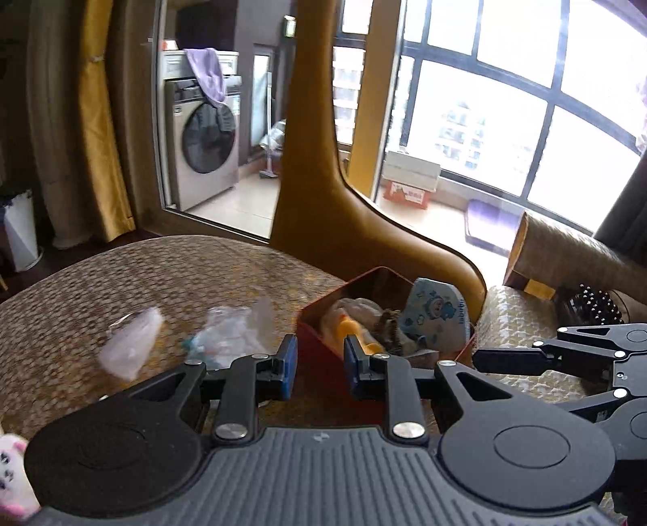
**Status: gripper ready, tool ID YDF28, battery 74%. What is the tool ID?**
YDF28

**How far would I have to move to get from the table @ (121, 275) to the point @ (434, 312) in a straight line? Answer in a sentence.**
Between the table @ (121, 275) and the point @ (434, 312), the distance is 0.531 m.

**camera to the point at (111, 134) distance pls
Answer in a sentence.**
The point at (111, 134) is at a depth of 1.107 m.

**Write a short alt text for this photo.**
A robot gripper faces a round patterned table holding plastic bags and an open box, with a bright balcony behind.

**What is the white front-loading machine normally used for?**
It is used for washing or drying clothes.

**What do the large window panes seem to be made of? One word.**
Glass

